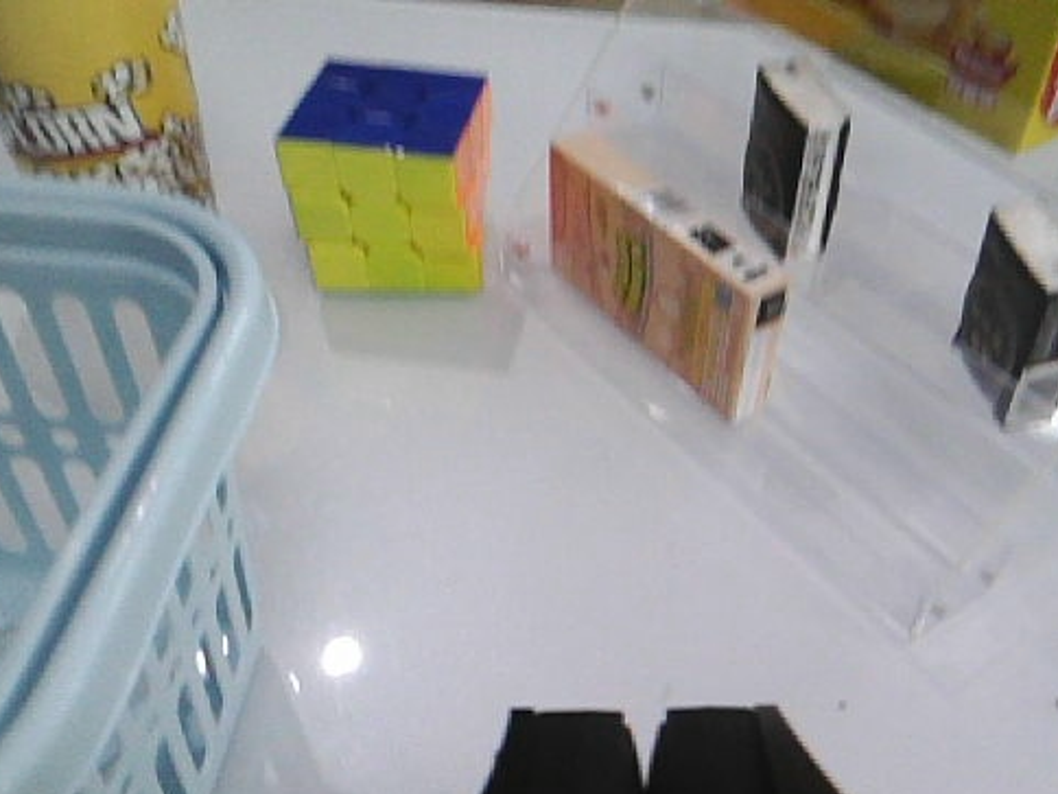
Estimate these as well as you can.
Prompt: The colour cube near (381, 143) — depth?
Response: roughly 52.0 cm

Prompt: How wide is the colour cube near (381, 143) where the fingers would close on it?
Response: roughly 10.4 cm

